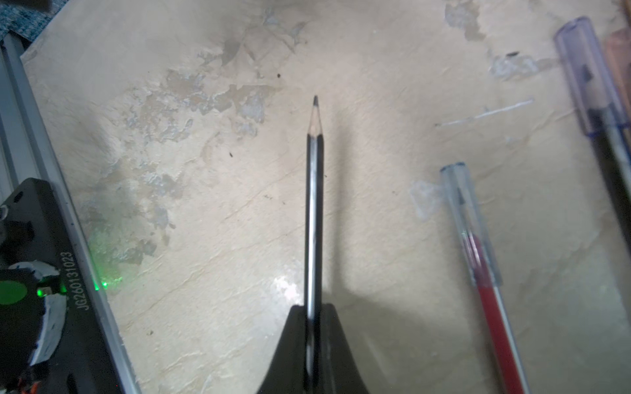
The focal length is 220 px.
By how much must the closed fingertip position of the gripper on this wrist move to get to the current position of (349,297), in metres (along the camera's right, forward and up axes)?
(0.017, 0.008, 0.006)

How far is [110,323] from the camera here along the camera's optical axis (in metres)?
0.137

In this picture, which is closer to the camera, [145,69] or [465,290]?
[465,290]

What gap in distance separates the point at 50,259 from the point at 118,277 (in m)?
0.051

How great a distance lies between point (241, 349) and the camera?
4.40 inches

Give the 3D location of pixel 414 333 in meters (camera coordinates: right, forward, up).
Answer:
(0.043, 0.093, -0.054)

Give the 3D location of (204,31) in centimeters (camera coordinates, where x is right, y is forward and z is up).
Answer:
(-8.1, 16.7, 11.6)

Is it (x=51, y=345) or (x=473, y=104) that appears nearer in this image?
(x=473, y=104)

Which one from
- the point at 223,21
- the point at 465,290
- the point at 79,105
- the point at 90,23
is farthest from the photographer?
the point at 90,23

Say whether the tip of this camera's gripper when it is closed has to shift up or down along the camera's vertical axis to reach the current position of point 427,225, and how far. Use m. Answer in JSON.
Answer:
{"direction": "up", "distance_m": 0.038}

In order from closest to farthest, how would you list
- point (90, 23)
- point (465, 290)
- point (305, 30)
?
point (465, 290) → point (305, 30) → point (90, 23)

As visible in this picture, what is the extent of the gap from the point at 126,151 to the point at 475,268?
0.226 meters

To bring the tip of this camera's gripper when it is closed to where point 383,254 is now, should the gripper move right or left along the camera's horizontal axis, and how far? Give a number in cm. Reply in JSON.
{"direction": "right", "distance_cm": 3.3}

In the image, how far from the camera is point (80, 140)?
0.597ft

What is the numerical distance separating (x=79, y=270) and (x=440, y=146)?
0.238 m

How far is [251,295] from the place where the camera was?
116 millimetres

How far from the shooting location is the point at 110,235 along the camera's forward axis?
152mm

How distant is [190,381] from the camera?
11.6 cm

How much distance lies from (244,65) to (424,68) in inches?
4.38

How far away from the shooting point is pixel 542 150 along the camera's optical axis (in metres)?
0.094

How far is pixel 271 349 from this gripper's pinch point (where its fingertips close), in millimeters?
31

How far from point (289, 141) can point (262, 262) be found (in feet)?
0.213

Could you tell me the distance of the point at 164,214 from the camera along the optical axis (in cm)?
14.2

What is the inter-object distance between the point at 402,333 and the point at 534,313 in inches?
1.94

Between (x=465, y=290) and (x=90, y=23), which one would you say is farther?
(x=90, y=23)

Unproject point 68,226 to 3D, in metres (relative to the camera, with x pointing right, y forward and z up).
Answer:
(-0.182, 0.165, -0.021)

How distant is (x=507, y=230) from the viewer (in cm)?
9.2
